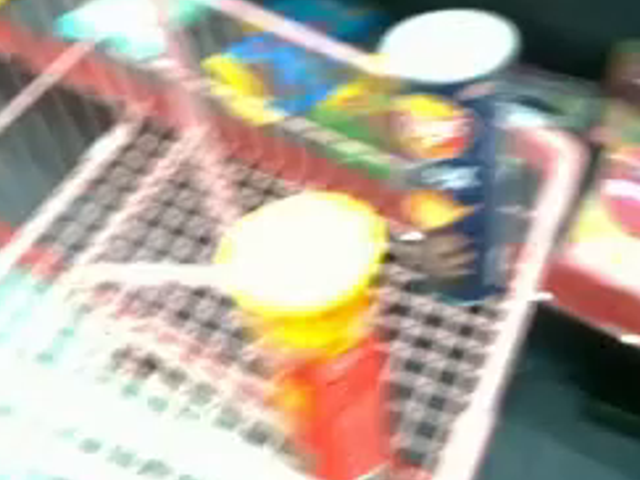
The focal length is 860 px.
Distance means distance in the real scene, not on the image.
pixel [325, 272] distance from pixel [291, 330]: 3.3 centimetres
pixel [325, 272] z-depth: 39.9 centimetres
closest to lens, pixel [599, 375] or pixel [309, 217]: pixel [309, 217]
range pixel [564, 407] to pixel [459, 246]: 62.3 centimetres
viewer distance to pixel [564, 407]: 113.9 centimetres
